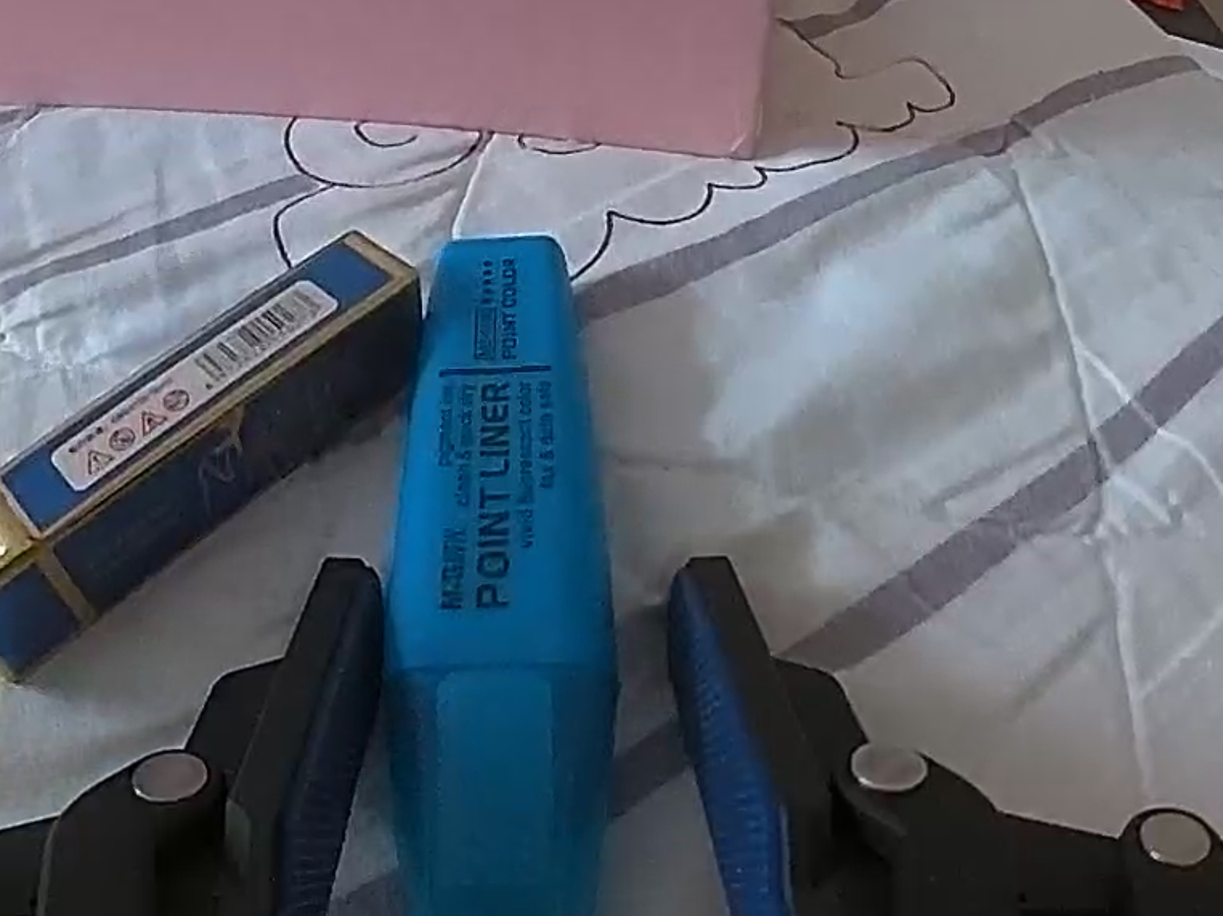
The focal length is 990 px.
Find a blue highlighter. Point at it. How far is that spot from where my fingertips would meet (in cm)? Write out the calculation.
Where the fingertips would meet: pixel (525, 616), depth ≈ 12.9 cm
Blue highlighter: pixel (499, 594), depth ≈ 10.3 cm
Ahead = object depth − fingertip depth = 10.3 − 12.9 = -2.6 cm
Right of the fingertips ≈ -0.3 cm
Down from the fingertips ≈ -1.0 cm
Distance = √(ahead² + right² + down²) = √((-2.6)² + (-0.3)² + (-1.0)²) = 2.8 cm
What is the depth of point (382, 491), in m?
0.130
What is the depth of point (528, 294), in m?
0.142
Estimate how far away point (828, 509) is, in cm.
12.4
